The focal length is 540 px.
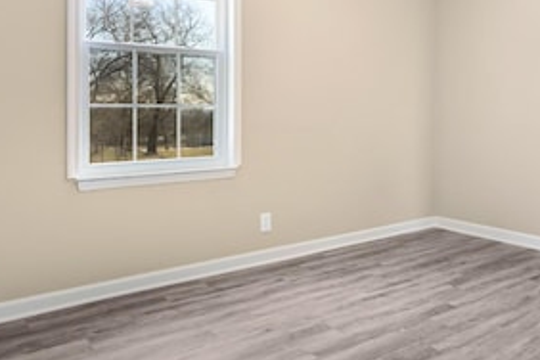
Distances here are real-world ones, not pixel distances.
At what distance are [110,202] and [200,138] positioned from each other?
2.29 ft

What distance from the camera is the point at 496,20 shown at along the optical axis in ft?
13.6

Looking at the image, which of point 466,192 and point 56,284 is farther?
point 466,192

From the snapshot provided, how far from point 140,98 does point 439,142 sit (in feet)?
8.92

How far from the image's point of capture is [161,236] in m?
3.63

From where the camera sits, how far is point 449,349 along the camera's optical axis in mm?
2480

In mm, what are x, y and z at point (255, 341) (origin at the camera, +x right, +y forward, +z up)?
(-38, 2731, -752)

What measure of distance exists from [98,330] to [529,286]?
7.99ft

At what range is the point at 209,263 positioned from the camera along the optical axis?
12.5 feet

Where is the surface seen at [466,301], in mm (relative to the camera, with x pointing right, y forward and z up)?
(1140, 3040, -696)

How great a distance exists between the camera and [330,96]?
4.21 meters

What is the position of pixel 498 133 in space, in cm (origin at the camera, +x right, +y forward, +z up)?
(193, 424, 39)

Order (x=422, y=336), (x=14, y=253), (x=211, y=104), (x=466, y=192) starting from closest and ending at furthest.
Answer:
(x=422, y=336) < (x=14, y=253) < (x=211, y=104) < (x=466, y=192)

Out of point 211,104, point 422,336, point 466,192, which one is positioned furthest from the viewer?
point 466,192

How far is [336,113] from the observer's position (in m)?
4.25

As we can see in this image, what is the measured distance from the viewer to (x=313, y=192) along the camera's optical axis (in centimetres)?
421

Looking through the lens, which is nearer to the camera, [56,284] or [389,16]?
[56,284]

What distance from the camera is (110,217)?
136 inches

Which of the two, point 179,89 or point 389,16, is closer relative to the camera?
point 179,89

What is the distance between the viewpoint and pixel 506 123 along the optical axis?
13.7 ft

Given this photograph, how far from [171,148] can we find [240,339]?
1.43m

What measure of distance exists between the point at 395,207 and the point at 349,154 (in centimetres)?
72

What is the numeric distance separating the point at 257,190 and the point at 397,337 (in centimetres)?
164
